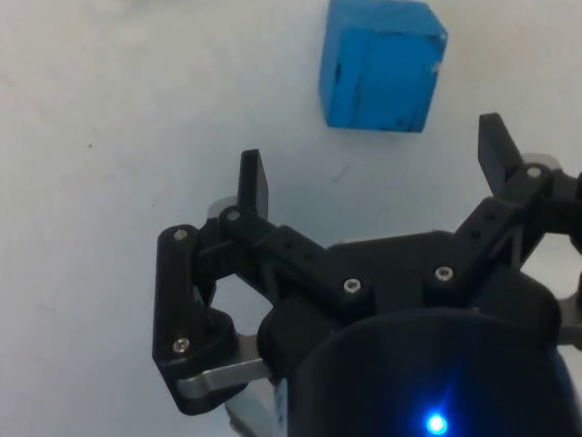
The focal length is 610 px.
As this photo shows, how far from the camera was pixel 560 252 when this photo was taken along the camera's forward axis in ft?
1.355

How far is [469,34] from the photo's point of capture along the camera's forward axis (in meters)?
0.328

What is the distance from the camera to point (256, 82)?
338 millimetres

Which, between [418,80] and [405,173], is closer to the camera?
[418,80]

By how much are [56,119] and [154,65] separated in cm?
6.6

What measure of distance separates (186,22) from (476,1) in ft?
0.485

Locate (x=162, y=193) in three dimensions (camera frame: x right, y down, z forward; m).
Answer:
(-0.079, -0.015, 0.378)

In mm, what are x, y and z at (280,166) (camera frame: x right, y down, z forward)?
(-6, -31, 369)

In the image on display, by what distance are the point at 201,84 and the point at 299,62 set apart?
5.4cm

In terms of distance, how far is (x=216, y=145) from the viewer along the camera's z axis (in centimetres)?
35.9

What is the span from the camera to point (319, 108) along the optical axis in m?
0.349

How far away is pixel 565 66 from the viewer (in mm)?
339

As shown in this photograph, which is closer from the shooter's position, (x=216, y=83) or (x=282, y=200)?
(x=216, y=83)

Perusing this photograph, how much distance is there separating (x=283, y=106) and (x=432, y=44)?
97mm

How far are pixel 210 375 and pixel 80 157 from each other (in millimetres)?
251

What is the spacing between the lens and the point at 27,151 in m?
0.357

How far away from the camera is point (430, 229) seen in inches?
15.71

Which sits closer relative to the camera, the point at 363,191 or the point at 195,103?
the point at 195,103

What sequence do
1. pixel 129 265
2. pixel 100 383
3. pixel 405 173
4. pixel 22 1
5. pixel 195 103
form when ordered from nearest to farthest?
pixel 22 1
pixel 195 103
pixel 405 173
pixel 129 265
pixel 100 383

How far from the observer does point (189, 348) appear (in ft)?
0.460

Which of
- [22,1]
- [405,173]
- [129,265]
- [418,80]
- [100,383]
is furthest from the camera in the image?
[100,383]

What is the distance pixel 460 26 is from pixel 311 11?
0.078 m

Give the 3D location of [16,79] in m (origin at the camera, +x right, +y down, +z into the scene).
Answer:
(-0.146, -0.074, 0.333)
